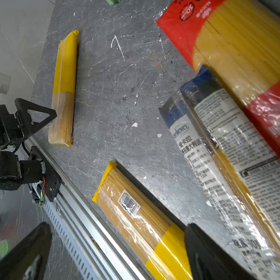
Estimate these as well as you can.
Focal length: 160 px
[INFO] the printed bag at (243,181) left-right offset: right: 0.131 meters
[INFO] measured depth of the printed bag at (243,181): 0.161 meters
